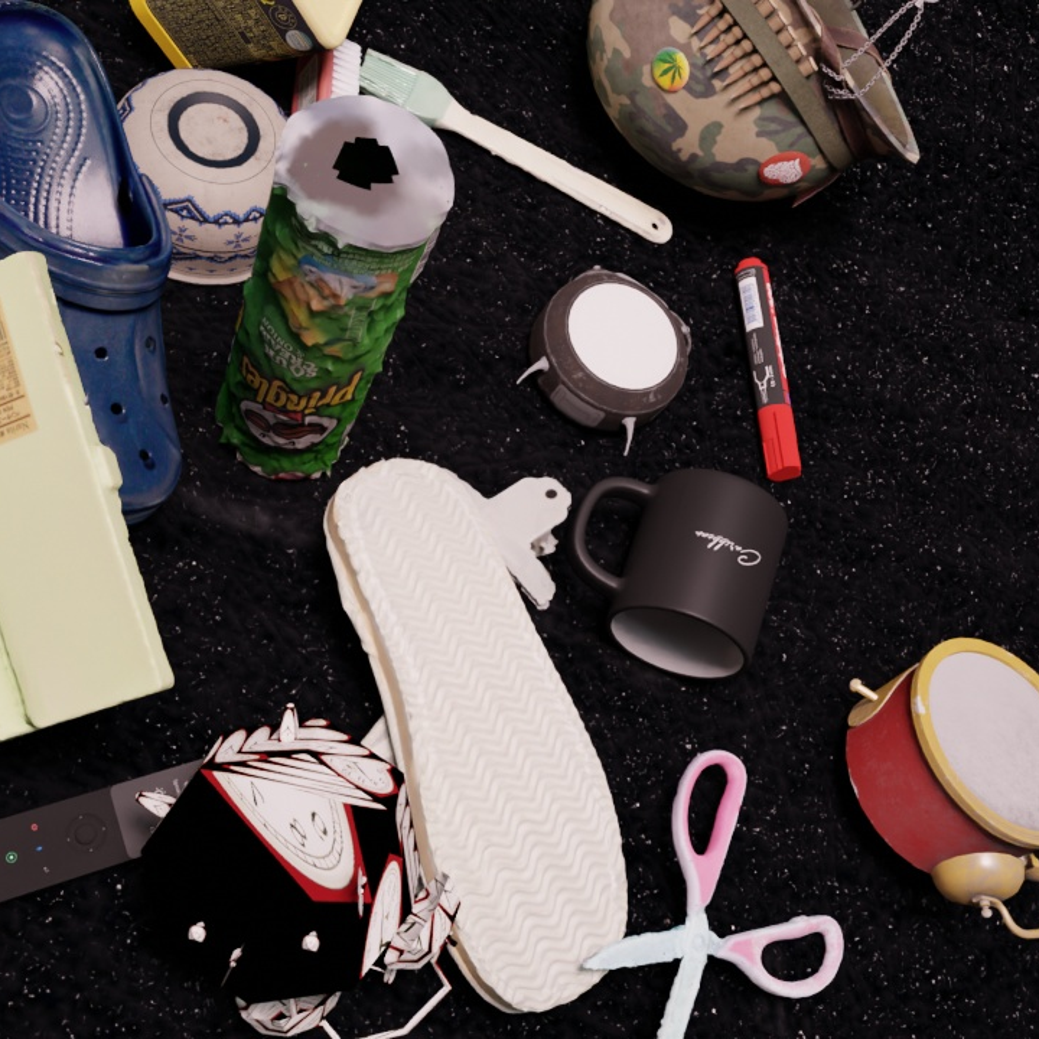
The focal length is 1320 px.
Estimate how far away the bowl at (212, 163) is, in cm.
70.5
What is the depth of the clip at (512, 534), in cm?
70.5
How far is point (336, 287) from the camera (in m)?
0.565
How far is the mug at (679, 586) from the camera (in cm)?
70.8
